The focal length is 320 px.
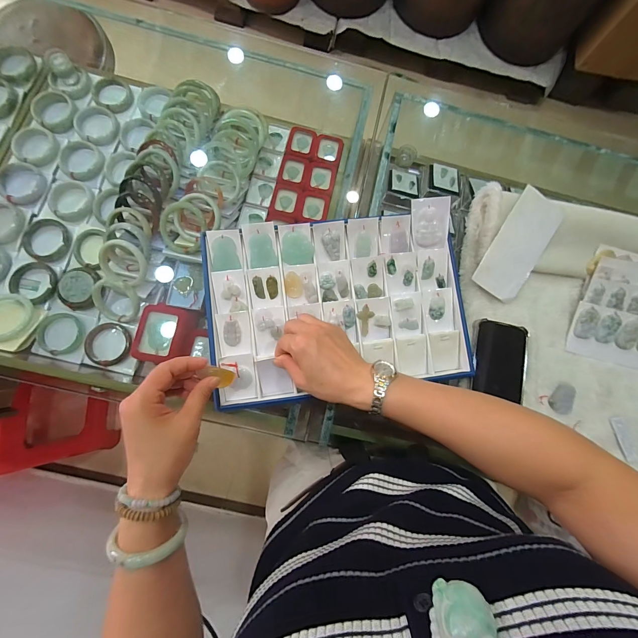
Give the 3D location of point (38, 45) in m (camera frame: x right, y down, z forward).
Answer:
(-0.747, -0.728, 0.839)

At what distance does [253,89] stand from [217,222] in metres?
1.05

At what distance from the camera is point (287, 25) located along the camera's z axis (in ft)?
4.64

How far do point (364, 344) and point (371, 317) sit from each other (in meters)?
0.04

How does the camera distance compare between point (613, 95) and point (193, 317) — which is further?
point (613, 95)

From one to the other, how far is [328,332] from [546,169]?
62.8 cm

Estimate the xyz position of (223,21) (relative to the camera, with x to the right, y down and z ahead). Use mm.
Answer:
(-439, -1369, 1452)

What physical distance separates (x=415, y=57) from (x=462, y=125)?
1.11 m

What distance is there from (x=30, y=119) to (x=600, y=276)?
1.00 meters

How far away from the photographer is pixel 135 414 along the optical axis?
0.944 feet

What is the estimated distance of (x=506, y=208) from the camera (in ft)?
1.46

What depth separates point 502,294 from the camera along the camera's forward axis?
46.8 cm

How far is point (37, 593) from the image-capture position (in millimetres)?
701

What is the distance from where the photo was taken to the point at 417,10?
1282 millimetres

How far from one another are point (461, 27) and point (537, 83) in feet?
1.34

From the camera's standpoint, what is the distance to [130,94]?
0.60m

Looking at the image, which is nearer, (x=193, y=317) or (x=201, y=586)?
(x=193, y=317)

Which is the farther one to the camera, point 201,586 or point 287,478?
point 201,586

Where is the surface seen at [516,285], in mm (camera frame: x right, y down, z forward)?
(296, -50, 473)

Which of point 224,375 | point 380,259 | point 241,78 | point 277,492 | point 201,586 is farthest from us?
point 241,78

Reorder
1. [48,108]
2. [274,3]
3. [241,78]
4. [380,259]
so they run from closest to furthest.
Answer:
[380,259] < [48,108] < [241,78] < [274,3]

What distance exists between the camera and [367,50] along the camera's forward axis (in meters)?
1.41

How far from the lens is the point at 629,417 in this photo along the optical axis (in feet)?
1.55
